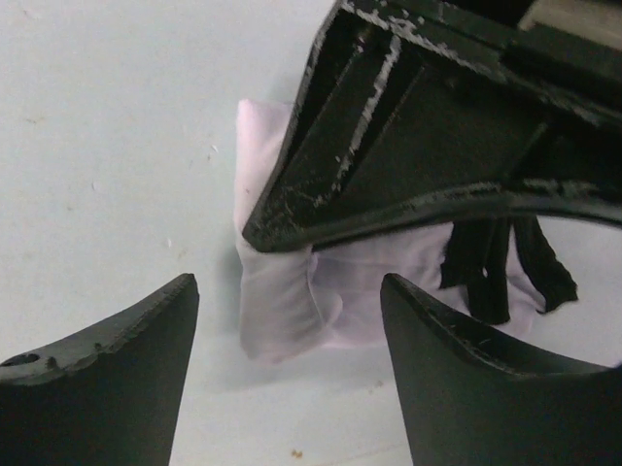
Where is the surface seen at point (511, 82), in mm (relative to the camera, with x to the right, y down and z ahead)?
(41, -31, 88)

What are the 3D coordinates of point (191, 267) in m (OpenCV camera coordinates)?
(-0.048, 0.014, 0.164)

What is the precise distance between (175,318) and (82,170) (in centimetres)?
7.4

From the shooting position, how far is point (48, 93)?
0.146 meters

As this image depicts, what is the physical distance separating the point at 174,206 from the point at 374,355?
0.367 feet

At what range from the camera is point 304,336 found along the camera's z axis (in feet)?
0.551

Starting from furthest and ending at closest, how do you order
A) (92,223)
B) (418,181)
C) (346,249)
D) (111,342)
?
1. (346,249)
2. (92,223)
3. (418,181)
4. (111,342)

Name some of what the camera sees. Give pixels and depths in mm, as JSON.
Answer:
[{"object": "underwear", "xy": [303, 292], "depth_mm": 163}]

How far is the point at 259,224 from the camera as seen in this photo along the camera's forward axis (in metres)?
0.142

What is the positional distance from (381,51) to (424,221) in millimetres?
48

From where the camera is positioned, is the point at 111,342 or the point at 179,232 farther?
the point at 179,232

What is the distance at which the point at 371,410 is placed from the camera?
0.193 m

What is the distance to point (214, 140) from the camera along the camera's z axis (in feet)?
0.554

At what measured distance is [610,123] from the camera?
7.9 centimetres

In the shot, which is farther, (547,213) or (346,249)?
(346,249)

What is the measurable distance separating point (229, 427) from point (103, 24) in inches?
6.53

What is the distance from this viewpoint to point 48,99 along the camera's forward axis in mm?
146

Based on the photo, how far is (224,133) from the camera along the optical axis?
0.171 m
